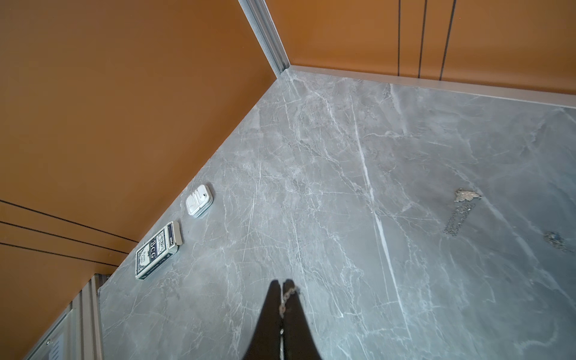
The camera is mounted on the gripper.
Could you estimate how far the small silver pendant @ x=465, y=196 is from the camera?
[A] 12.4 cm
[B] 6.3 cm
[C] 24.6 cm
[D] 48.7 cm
C
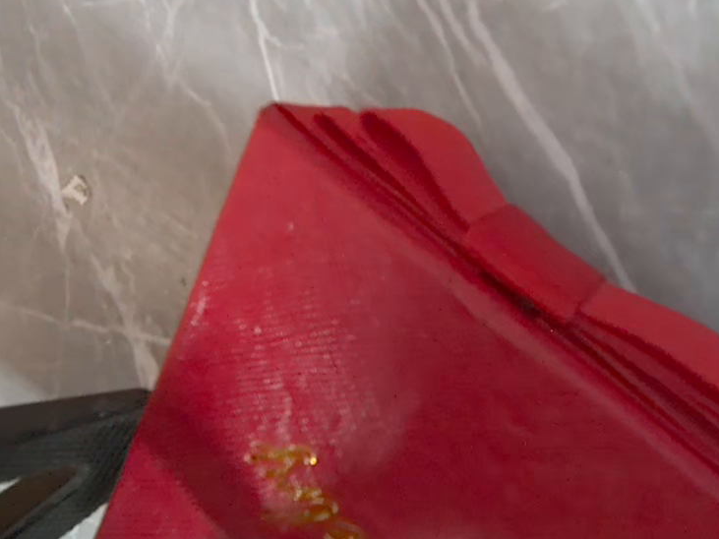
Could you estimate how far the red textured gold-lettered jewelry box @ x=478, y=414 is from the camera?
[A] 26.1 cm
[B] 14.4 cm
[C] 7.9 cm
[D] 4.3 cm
C
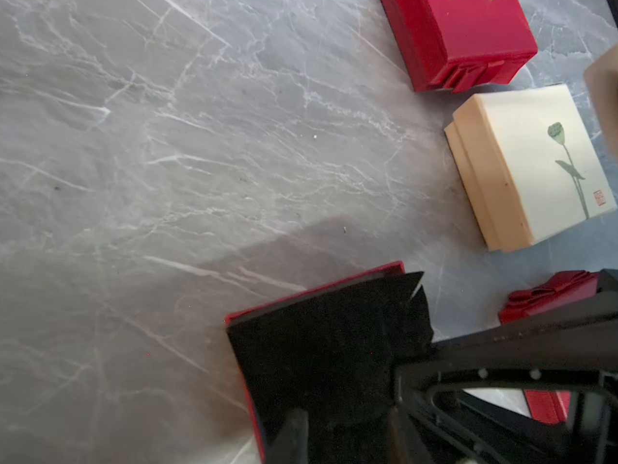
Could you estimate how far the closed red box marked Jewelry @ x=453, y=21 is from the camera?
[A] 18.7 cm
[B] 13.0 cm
A
